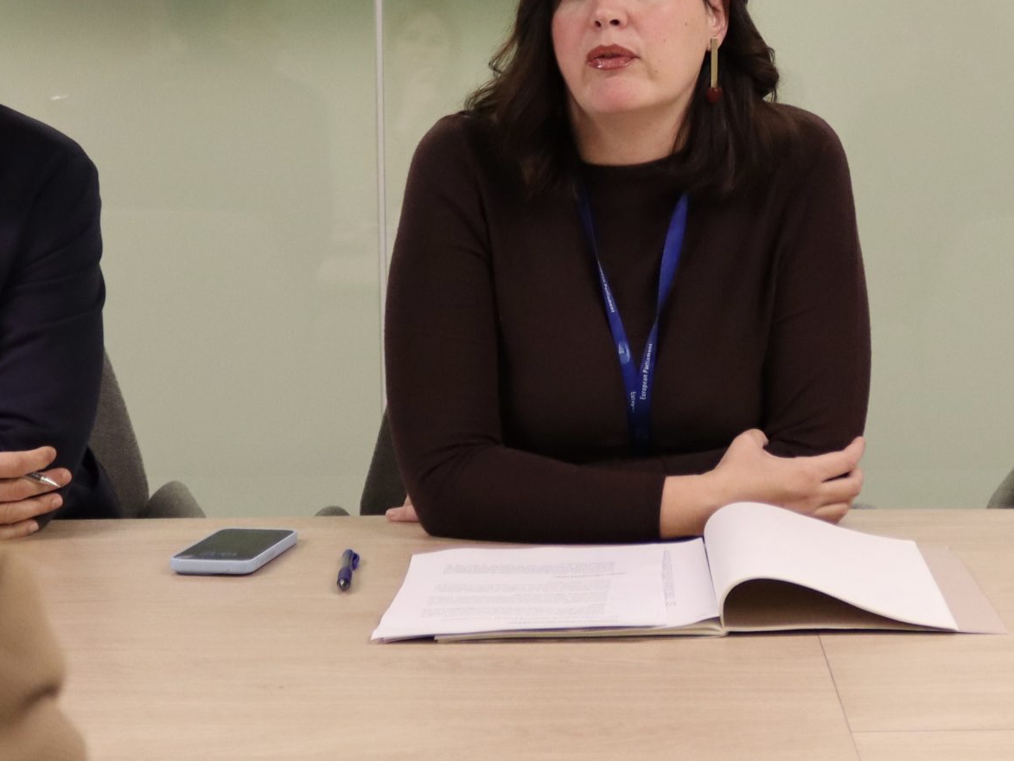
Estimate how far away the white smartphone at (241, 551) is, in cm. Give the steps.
Edge pixels: (170, 568), (296, 534)
Actual size across the view ≈ 16.9 cm
Size in pixels = √((296 − 170)² + (568 − 534)²) = 131 px
Focal length ≈ 1510 px
Distance = focal length × actual size ÷ size in pixels = 1510 × 16.9 ÷ 131 = 194.8 cm
